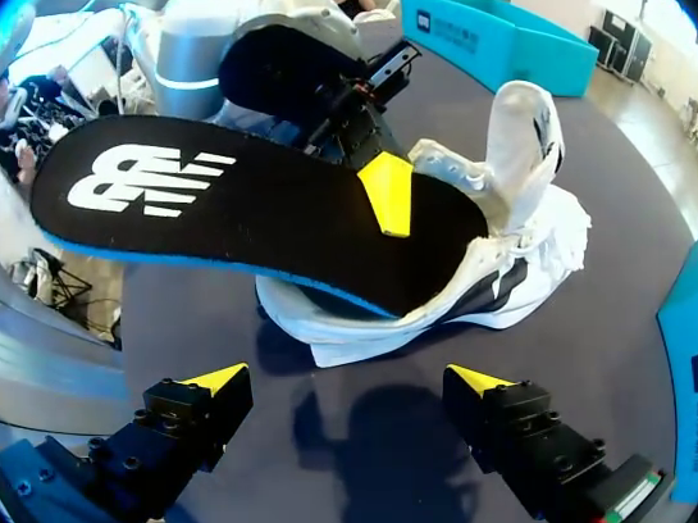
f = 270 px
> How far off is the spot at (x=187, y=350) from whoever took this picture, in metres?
0.227
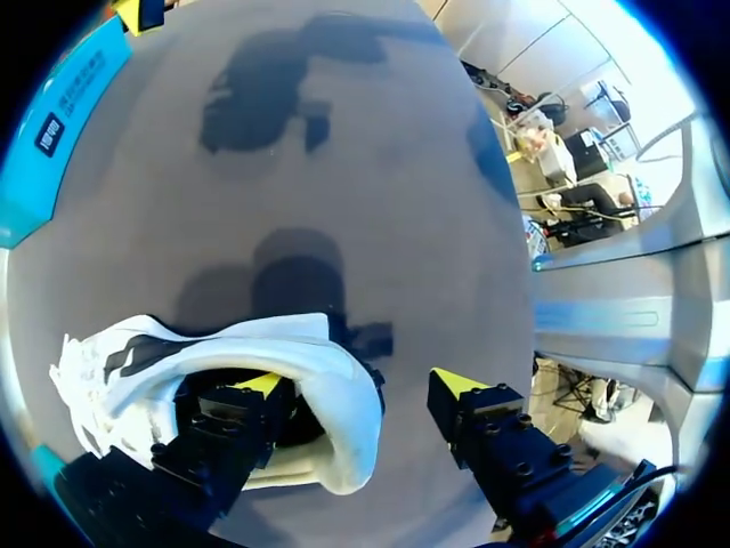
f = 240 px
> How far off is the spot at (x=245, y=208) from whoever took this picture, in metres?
0.172
